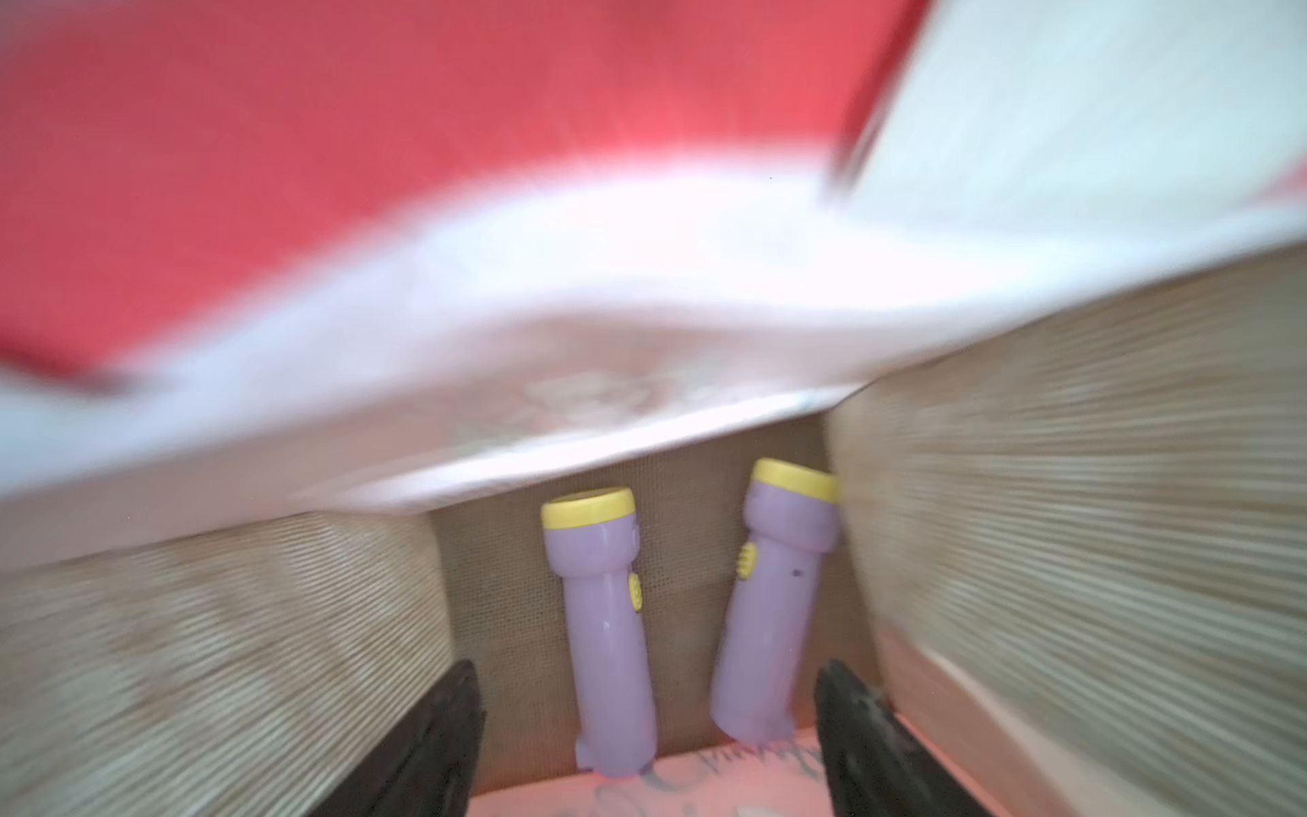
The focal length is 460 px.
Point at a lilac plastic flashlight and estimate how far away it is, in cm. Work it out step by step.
Position in the image: (792, 512)
Opposite edges: (731, 595), (811, 610)
Apparent span = sqrt((811 - 731)^2 + (610 - 595)^2) = 81 px
Real span: about 3.7 cm
Distance = focal length * real span / apparent span = 460 * 3.7 / 81 = 21.0 cm
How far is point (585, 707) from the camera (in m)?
0.222
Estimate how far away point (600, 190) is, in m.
0.049
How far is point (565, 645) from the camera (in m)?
0.243
